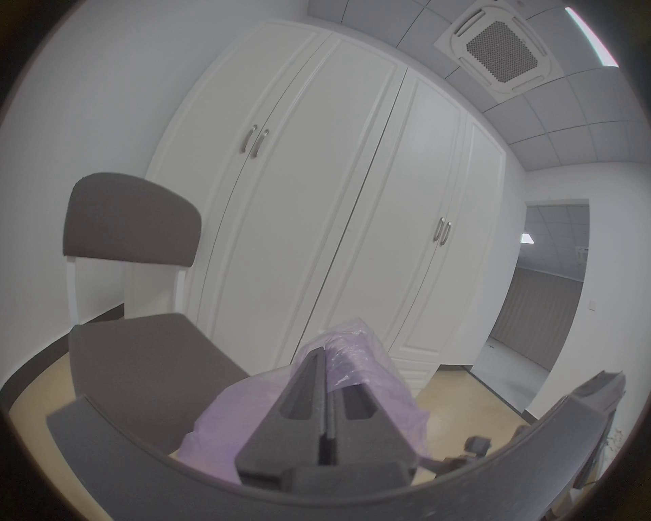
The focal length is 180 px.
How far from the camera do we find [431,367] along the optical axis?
777mm

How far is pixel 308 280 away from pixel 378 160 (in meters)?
0.50

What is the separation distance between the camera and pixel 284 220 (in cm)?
55.6

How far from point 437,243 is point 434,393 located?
1.39 metres

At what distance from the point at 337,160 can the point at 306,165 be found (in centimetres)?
10.9

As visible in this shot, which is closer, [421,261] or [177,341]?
[177,341]

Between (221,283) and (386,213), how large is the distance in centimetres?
63.4

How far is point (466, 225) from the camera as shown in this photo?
67.5 centimetres

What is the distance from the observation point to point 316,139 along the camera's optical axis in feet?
1.74

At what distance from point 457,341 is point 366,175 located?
197.6cm

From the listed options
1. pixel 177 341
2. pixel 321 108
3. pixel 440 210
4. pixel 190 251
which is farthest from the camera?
pixel 440 210

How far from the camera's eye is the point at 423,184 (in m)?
0.61

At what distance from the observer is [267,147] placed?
0.51 metres

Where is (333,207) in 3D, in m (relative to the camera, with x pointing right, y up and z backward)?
(0.027, 0.180, -0.574)

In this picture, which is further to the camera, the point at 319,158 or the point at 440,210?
the point at 440,210

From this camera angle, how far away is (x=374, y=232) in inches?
24.01

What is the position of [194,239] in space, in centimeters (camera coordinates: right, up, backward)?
(-40.3, 6.5, -46.3)

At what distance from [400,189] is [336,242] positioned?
31.9 cm

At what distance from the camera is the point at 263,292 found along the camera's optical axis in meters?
0.58

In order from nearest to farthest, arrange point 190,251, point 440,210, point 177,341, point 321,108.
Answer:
1. point 177,341
2. point 190,251
3. point 321,108
4. point 440,210

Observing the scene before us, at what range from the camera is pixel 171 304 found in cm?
52.4

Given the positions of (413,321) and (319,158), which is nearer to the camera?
(319,158)

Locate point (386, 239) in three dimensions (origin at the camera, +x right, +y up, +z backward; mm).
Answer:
(224, 79, -622)
